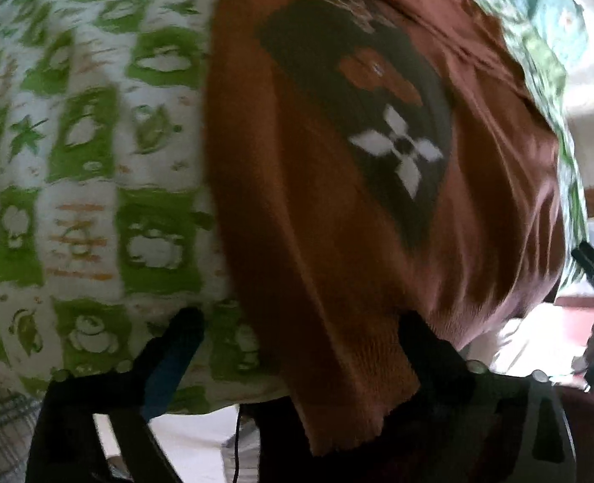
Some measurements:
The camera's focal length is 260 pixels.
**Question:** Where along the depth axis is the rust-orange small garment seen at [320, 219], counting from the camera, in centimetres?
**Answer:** 12.0 centimetres

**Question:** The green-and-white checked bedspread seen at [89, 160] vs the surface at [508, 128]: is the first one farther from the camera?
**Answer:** No

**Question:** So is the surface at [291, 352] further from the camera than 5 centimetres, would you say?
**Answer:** Yes

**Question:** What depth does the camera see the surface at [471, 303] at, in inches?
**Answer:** 5.9 inches

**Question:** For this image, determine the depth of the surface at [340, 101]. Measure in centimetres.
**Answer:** 12.8 centimetres

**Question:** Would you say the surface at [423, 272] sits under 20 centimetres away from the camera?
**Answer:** Yes

